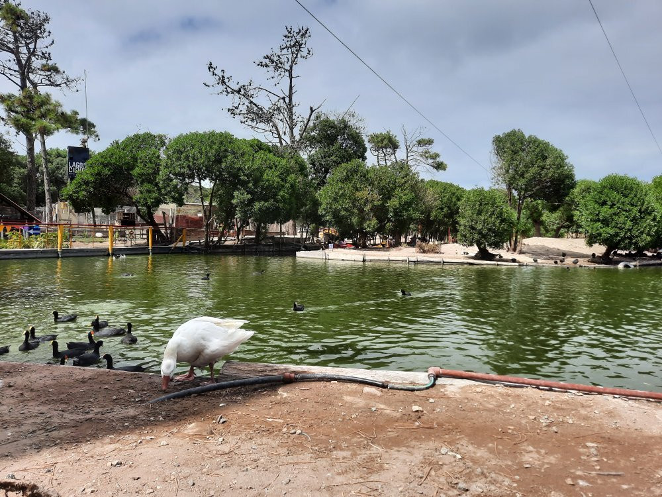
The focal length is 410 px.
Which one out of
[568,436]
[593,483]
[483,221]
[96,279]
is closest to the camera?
[593,483]

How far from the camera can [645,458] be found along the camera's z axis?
3.82 metres

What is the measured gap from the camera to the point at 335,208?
44.5 meters

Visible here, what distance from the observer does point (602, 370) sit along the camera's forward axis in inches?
344

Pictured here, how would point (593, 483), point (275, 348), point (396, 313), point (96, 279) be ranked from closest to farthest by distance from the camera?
point (593, 483)
point (275, 348)
point (396, 313)
point (96, 279)

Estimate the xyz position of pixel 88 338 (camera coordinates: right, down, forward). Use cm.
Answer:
(-593, 221, 1007)

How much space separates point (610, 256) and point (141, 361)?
41.6 metres

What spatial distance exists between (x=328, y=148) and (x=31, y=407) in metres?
54.6

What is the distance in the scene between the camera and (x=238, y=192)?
1577 inches

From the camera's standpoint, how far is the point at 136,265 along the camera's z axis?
28.7m

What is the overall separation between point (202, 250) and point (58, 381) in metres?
36.0

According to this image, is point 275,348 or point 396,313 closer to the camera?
point 275,348

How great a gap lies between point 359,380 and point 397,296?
12.4 m

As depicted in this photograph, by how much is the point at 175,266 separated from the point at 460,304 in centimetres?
2029

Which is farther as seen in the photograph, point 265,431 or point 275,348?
point 275,348

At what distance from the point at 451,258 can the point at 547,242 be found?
20.8 metres

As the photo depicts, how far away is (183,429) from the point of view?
444cm

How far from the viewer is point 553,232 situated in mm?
64438

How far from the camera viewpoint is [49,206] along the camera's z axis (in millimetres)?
44719

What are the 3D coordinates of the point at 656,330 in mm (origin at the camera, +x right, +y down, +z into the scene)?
(9748, 2449, 12336)

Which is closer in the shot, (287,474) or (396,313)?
(287,474)

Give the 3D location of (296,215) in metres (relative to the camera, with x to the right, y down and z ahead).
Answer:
(-4.00, -3.85, 47.44)

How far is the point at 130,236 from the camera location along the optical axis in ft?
148
